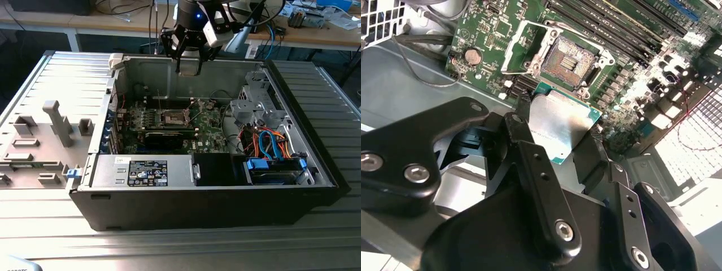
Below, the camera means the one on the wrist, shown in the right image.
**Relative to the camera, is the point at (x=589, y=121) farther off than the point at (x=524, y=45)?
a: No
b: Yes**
a

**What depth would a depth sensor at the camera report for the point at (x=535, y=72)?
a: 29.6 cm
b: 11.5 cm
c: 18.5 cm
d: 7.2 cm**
a

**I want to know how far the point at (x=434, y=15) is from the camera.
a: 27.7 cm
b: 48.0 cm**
a

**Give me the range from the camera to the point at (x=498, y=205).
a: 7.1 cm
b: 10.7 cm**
a

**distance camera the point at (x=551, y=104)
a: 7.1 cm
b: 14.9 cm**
b

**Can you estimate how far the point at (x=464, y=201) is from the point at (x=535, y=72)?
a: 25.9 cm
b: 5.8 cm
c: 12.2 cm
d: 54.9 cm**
a

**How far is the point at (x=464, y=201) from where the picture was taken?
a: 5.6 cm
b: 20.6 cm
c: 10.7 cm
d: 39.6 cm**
d

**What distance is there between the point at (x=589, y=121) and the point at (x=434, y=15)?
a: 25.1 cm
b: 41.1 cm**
a

